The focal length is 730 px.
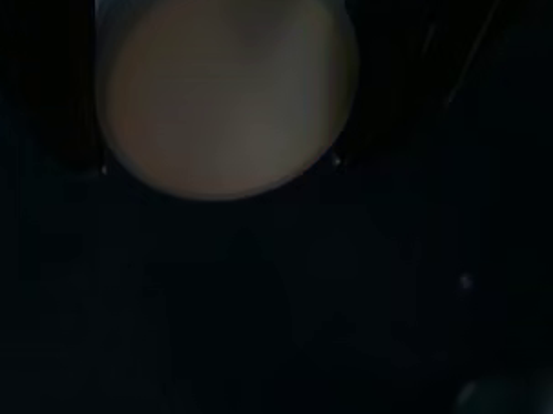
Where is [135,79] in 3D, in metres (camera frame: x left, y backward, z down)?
(0.017, -0.090, -0.016)

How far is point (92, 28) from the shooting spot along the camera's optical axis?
0.284 ft

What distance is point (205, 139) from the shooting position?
96mm

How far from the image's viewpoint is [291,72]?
9.3cm

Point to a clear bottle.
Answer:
(219,31)

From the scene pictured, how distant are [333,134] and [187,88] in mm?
22

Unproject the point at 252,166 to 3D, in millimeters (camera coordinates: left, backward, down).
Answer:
(3, -101, -5)

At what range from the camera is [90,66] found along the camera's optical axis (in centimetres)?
8.9

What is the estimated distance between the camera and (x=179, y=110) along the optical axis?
9.3cm

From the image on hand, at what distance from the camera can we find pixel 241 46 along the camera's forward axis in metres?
0.090

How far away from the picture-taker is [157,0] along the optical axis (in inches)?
3.27

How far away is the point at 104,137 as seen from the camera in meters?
0.098
